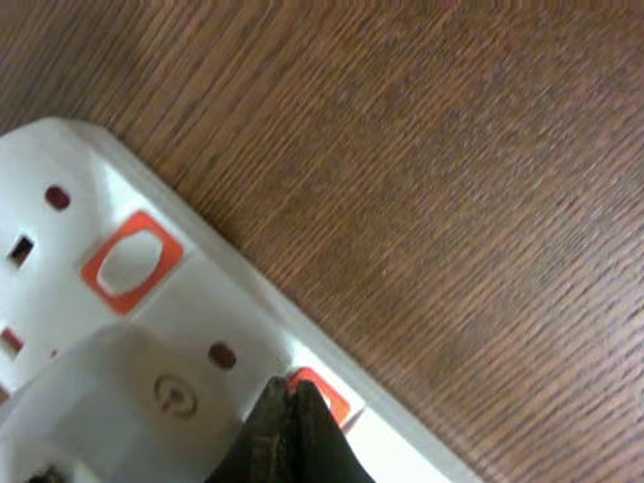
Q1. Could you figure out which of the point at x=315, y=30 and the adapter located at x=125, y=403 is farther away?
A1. The point at x=315, y=30.

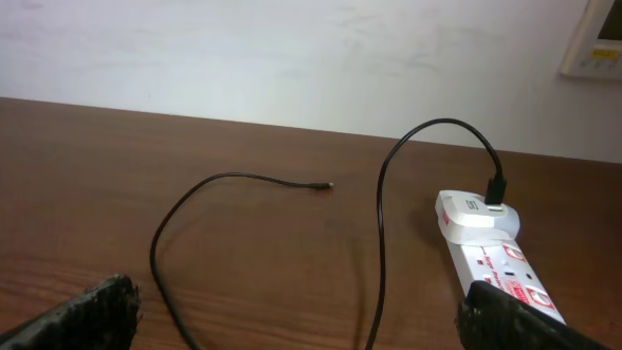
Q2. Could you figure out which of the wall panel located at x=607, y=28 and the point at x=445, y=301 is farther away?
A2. The wall panel located at x=607, y=28.

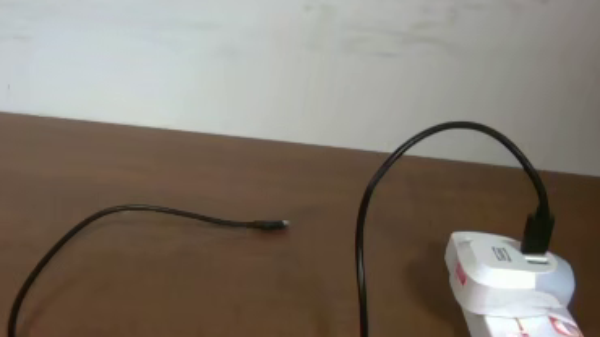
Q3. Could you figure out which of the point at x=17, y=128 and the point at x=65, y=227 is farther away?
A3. The point at x=17, y=128.

